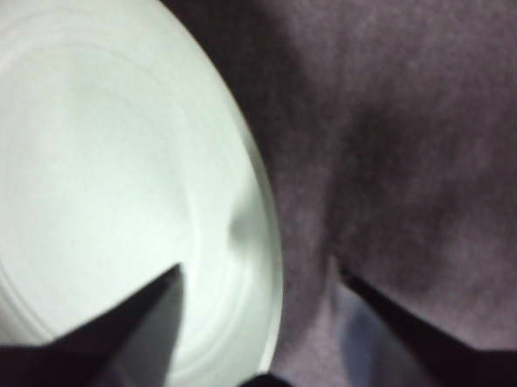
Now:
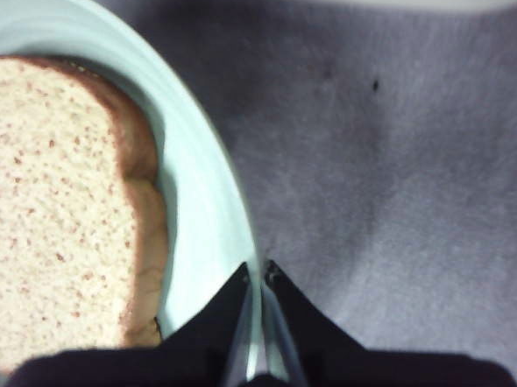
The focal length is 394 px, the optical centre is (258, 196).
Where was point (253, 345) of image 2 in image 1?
moved
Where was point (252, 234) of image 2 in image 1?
moved
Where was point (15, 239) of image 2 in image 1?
out of view
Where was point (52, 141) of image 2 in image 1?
out of view
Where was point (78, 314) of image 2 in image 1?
out of view
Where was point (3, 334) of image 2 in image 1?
out of view
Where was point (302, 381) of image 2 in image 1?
on the gripper
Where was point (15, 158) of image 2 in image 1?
out of view
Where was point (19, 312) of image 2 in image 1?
out of view
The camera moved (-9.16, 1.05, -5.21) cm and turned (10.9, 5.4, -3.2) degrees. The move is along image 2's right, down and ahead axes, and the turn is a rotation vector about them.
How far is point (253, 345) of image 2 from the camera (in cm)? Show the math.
Match in image 1: it moved, so can't triangulate
Depth by eye ≈ 12.1 cm
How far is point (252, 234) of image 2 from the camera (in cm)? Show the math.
Match in image 1: it moved, so can't triangulate
Depth by eye ≈ 11.6 cm
